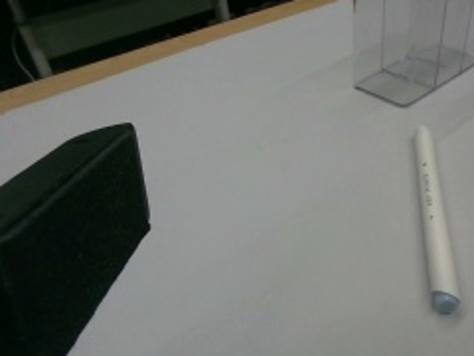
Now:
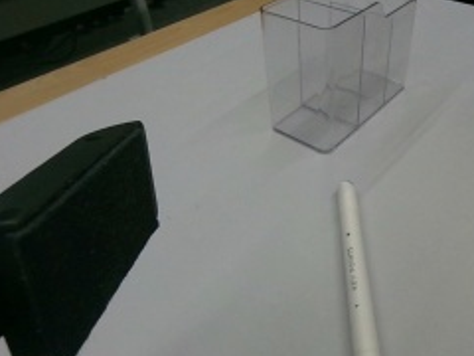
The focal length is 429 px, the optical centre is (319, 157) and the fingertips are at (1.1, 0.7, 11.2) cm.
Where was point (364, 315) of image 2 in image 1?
[438, 226]
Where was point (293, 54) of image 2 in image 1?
[377, 29]
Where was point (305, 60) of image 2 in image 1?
[388, 35]
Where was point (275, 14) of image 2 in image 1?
out of view
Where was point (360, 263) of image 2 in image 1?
[435, 187]
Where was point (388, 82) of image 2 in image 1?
[465, 54]
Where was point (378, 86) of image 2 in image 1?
[455, 57]
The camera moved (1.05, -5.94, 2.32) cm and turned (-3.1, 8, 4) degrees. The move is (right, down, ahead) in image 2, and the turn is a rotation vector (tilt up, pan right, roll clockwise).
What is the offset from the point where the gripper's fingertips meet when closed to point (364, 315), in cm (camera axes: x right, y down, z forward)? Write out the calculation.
Match in image 1: (438, 226)
Lens distortion: small
Corrected for the turn = (438, 226) rotated by (3.1, -8, -4) degrees = (378, 195)
Shift in y = 195 − 315 = -120 px
Pixels from centre = 195 − 157 = 38 px
Depth = (focal length × move down − pixels from centre × move ahead) / shift = (429 × (-5.94) − 38 × 2.32) / (-120) = (-2548.26 − 88.16) / (-120) = -2636.42 / (-120) = 22.0 cm
Right of the camera = (x − centre x) × depth / focal length = (364 − 319) × 22.0 / 429 = 2.3 cm
Down from the camera = (y − centre y) × depth / focal length = (315 − 157) × 22.0 / 429 = 8.1 cm
From the fingertips = (right, down, depth) − fingertips = (2.3, 8.1, 22.0) − (1.1, 0.7, 11.2) = (1.2, 7.4, 10.8) cm
Between the fingers? no
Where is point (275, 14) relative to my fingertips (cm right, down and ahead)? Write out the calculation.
Match in image 1: out of view, so can't triangulate
Estimated depth ≈ 28.5 cm
Right of the camera = (x − centre x) × depth / focal length = (275 − 319) × 28.5 / 429 = -2.9 cm
Down from the camera = (y − centre y) × depth / focal length = (14 − 157) × 28.5 / 429 = -9.5 cm
From the fingertips = (right, down, depth) − fingertips = (-2.9, -9.5, 28.5) − (1.1, 0.7, 11.2) = (-4.0, -10.2, 17.3) cm
Between the fingers? no
